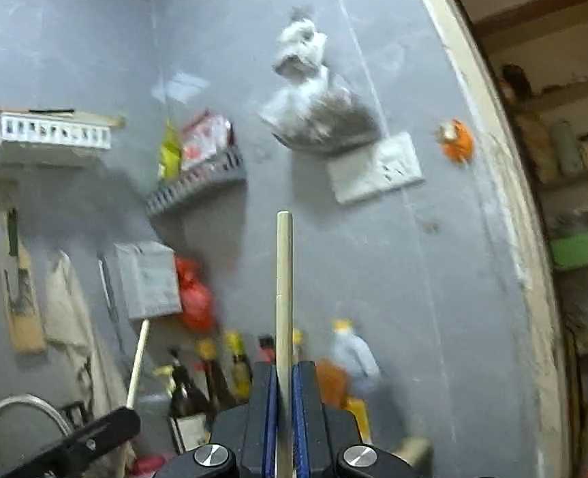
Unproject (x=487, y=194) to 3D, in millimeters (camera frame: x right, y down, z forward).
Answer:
(316, -75, 632)

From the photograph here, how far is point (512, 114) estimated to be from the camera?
5.576ft

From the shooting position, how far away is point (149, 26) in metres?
1.136

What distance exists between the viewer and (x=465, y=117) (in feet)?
2.125

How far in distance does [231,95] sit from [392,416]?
0.781 meters

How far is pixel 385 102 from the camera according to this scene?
2.393ft

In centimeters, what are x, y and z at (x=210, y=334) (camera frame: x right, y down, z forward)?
(-20.2, 22.9, 98.1)

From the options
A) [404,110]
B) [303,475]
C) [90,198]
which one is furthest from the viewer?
[90,198]

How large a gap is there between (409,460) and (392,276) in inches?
12.81

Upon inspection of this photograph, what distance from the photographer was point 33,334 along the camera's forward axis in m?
0.674

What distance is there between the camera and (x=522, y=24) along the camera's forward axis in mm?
1637

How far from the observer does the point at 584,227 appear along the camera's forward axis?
1479 mm

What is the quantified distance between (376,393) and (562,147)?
5.116 feet

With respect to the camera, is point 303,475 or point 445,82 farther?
point 445,82

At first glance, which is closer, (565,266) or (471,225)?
(471,225)

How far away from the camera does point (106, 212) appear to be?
893mm

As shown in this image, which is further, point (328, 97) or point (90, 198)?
point (90, 198)

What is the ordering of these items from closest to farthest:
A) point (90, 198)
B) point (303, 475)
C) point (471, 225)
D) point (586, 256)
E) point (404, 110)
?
point (303, 475) → point (471, 225) → point (404, 110) → point (90, 198) → point (586, 256)

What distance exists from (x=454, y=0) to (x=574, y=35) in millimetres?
1419

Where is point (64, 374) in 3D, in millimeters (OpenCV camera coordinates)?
(-453, 263, 708)

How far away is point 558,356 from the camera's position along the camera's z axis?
0.583 meters

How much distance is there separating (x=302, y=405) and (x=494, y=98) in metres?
0.693

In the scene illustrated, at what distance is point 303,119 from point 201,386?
576 millimetres
